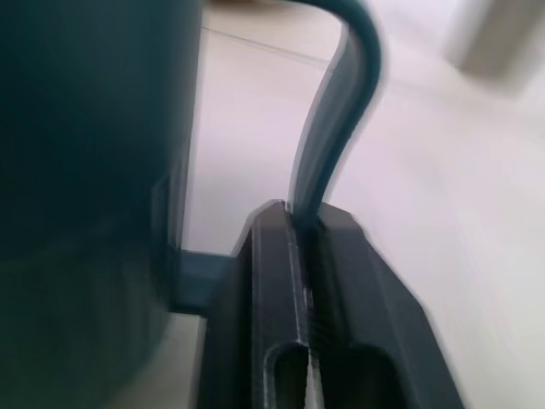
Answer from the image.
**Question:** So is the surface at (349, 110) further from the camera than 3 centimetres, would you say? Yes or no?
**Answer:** Yes

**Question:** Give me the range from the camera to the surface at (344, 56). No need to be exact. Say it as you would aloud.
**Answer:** Seven centimetres

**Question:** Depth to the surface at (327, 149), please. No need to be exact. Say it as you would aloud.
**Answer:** Seven centimetres

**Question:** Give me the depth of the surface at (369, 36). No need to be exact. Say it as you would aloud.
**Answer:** Six centimetres

